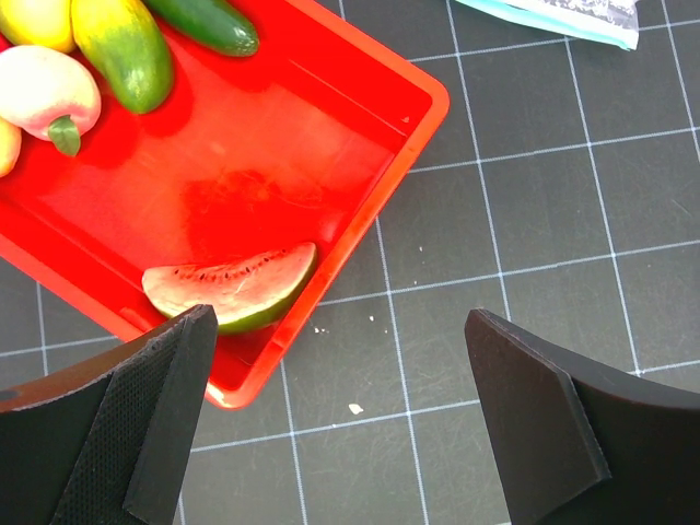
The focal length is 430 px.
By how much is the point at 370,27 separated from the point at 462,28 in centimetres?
9.0

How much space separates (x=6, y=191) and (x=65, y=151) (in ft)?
0.242

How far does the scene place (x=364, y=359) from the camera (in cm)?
38.2

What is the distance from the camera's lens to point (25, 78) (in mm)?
323

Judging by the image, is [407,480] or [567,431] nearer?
[567,431]

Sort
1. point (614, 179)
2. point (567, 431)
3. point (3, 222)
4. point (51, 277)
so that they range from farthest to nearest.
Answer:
point (614, 179)
point (3, 222)
point (51, 277)
point (567, 431)

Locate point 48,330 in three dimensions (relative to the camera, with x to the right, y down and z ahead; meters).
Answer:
(-0.270, 0.059, 0.379)

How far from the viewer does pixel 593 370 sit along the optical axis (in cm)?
8.9

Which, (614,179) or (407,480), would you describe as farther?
(614,179)

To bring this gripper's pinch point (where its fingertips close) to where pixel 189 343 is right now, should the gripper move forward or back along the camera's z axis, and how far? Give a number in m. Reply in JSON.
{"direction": "back", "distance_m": 0.025}

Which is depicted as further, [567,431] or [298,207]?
[298,207]

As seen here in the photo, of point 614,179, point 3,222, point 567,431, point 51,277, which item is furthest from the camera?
point 614,179

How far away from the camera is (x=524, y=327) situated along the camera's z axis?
1.274 ft

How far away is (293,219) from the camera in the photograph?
15.40 inches

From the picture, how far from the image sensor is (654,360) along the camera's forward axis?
1.272 feet

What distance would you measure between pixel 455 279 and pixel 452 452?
0.153 m

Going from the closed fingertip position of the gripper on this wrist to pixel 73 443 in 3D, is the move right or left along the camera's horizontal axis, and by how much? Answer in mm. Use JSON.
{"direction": "left", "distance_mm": 43}

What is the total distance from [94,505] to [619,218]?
44.8cm

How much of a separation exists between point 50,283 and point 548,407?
339 millimetres

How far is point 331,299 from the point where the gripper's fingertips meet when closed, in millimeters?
238

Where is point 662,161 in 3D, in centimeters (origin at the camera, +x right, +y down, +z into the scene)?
(29.8, -9.9, 40.6)

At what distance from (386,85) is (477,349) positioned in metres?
0.275

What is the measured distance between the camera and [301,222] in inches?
15.39

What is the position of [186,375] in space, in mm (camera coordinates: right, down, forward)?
(-47, 32, 122)

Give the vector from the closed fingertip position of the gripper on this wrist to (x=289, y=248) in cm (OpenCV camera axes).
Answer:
(-5.0, -3.2, 22.4)

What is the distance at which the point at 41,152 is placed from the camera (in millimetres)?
389

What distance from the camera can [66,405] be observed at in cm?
7.0
